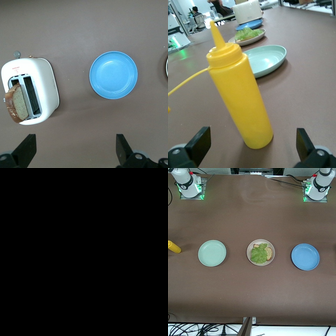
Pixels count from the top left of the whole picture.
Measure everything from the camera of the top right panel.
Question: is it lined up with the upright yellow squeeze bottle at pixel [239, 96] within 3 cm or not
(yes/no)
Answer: no

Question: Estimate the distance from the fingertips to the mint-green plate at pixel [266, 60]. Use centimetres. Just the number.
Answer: 32.2

